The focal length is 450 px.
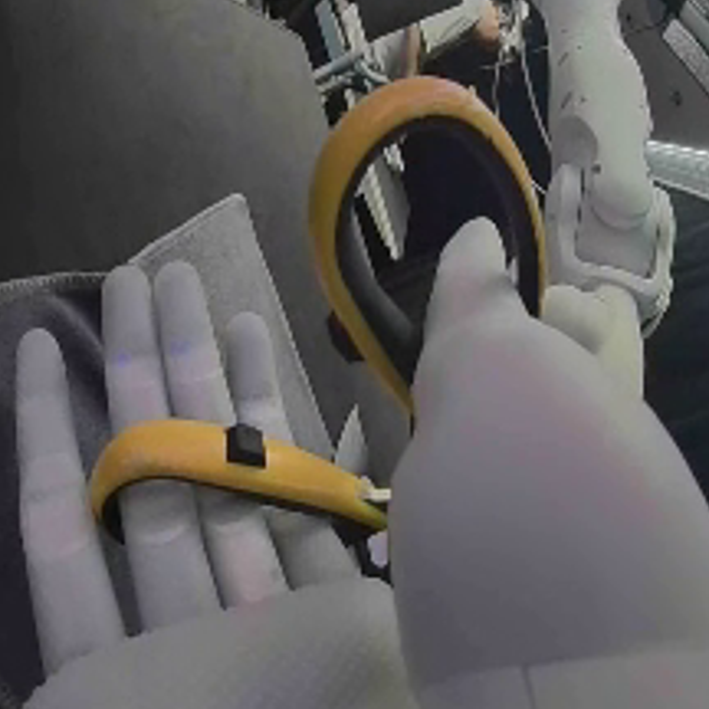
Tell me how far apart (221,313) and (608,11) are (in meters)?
0.40

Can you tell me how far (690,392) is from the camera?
1.00 meters

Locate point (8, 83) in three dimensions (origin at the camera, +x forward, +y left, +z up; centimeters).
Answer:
(14.8, 15.4, 9.6)

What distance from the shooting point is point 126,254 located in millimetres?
214

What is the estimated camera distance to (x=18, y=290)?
14.3cm

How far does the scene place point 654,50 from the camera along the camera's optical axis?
172.0 centimetres

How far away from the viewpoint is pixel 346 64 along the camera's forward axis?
1.21m

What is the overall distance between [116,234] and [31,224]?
54mm

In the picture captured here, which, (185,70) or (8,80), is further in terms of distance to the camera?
(185,70)

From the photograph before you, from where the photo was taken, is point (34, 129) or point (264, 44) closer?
point (34, 129)

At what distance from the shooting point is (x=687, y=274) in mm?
1380

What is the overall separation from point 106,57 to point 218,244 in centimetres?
12.5

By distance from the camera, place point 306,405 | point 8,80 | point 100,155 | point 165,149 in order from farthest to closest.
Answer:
1. point 306,405
2. point 165,149
3. point 100,155
4. point 8,80

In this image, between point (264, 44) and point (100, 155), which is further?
point (264, 44)

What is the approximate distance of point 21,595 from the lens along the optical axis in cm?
11.6

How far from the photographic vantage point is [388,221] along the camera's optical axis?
65.36 inches

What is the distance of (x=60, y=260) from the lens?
0.559ft

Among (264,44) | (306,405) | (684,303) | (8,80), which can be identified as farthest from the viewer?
(684,303)

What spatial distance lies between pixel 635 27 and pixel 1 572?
2745mm

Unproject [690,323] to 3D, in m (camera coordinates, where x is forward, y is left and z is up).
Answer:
(1.195, -1.103, 0.088)

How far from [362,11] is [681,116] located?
166.3 cm

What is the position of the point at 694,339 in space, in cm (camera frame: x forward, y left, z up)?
(113.0, -105.7, 4.2)

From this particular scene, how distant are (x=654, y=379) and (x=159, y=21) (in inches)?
52.71
